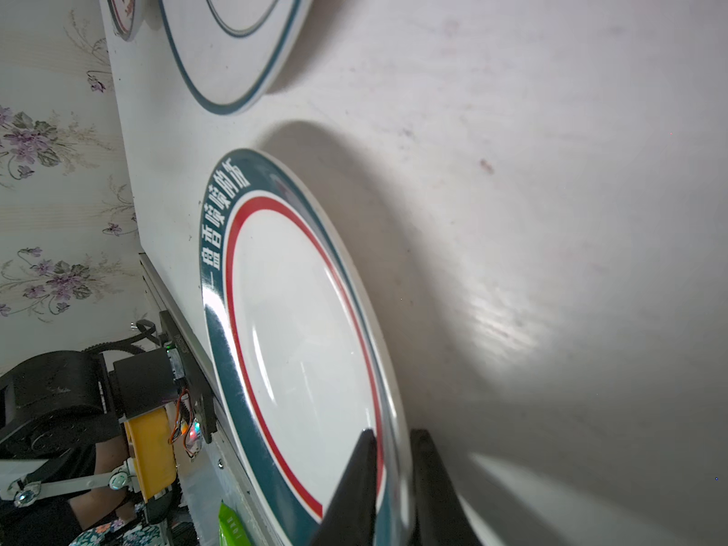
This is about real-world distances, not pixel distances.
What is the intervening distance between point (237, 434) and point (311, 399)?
9.6 centimetres

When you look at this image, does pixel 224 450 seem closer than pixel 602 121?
No

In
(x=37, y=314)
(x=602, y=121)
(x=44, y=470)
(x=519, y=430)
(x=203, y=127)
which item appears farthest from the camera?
(x=37, y=314)

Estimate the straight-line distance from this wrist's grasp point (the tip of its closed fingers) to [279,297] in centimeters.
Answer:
7.8

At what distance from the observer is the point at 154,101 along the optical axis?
299 millimetres

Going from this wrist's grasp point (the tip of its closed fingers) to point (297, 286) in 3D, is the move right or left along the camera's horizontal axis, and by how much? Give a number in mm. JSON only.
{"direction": "left", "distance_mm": 34}

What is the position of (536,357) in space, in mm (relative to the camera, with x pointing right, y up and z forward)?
(38, -17, 64)

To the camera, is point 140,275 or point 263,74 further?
point 140,275

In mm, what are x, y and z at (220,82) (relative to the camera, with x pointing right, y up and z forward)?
(-59, 75, 134)

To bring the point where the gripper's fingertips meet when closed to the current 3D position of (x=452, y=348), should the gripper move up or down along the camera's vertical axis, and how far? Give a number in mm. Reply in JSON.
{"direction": "up", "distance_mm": 31}

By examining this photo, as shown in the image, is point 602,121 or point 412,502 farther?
point 412,502

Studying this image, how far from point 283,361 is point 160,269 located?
1.261 ft

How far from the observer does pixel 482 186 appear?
64mm

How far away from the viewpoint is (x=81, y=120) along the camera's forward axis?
518 mm

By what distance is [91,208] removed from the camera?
55.7 centimetres

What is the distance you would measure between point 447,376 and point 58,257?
707 mm

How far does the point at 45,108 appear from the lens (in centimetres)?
49.3

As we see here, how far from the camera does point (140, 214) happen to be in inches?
19.76

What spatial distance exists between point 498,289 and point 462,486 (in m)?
0.059

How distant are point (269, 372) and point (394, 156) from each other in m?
0.138

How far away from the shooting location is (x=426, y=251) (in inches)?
3.11

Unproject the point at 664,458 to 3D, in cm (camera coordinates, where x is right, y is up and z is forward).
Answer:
(5.3, -3.1, 4.9)

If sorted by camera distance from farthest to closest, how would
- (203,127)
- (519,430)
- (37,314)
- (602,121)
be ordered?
1. (37,314)
2. (203,127)
3. (519,430)
4. (602,121)

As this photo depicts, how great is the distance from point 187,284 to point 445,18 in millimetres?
339

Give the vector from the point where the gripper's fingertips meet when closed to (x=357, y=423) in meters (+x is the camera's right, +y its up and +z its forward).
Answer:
(-0.009, -0.002, 0.020)

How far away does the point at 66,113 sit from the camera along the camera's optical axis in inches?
19.94

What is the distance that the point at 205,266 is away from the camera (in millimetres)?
191
